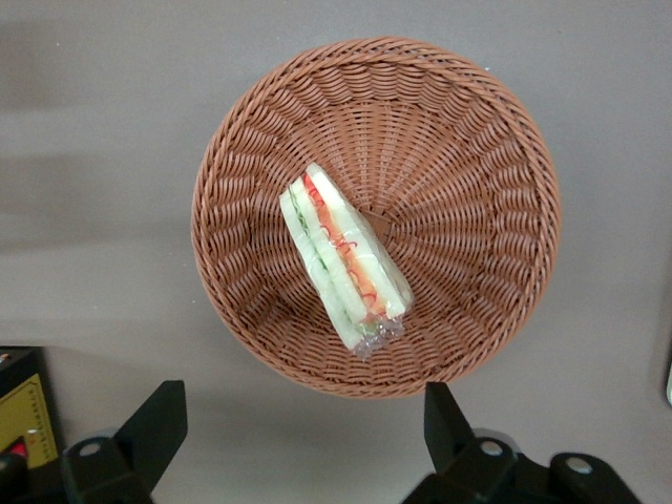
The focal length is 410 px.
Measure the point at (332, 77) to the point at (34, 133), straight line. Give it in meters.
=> Close to 0.281 meters.
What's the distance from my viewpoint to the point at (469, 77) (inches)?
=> Estimated at 11.4 inches.
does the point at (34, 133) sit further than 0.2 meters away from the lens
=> yep
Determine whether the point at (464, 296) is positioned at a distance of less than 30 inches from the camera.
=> yep
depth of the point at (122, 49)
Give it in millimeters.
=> Maybe 347 millimeters.
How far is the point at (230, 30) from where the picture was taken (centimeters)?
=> I'd estimate 34.0 centimeters.
